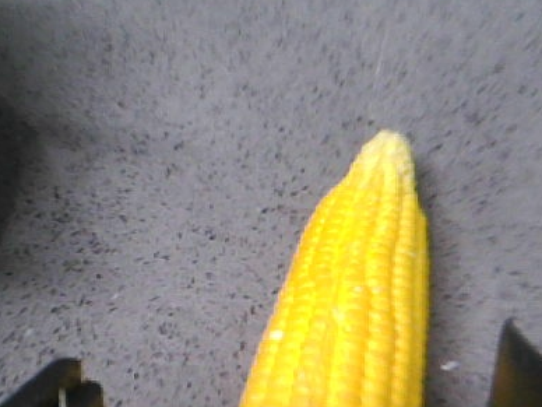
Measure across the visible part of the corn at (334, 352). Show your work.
Actual size ≈ 4.8 cm
Edges: (259, 345), (427, 361)
Apparent size = √((427 - 259)² + (361 - 345)²) = 169 px
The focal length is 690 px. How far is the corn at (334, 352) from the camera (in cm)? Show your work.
Distance = focal length · actual size / apparent size = 690 · 4.8 / 169 = 19.6 cm
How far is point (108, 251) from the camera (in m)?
0.264
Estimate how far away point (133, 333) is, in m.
0.244
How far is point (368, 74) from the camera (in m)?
0.292
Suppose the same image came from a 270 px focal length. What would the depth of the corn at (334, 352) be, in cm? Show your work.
Distance = focal length · actual size / apparent size = 270 · 4.8 / 169 = 7.7 cm
